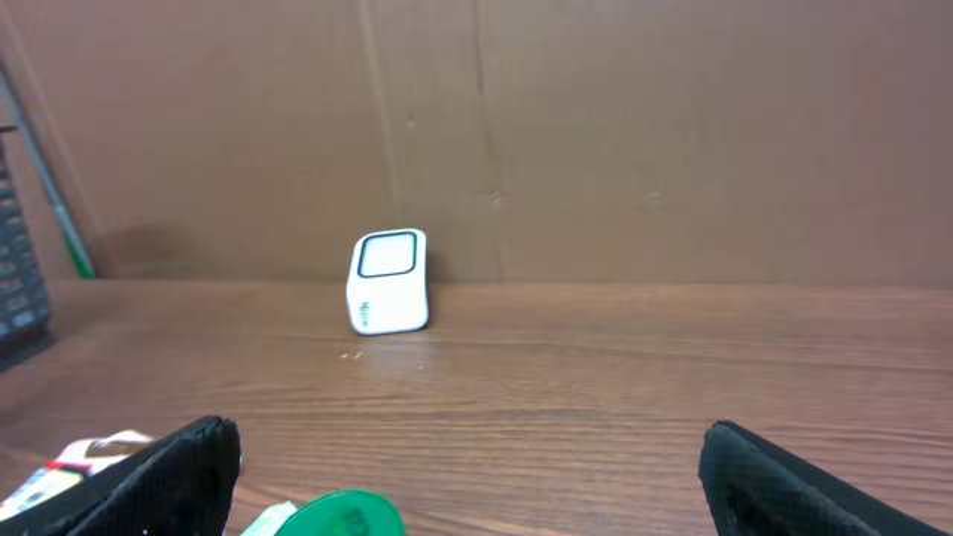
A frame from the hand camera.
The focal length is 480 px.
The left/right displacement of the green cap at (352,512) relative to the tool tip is 5.8 centimetres to the left.
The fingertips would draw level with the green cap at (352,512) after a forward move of 8.7 centimetres.
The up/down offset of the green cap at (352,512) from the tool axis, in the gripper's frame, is 13.1 centimetres down.
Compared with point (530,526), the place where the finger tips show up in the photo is higher.
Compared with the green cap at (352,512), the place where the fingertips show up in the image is higher.
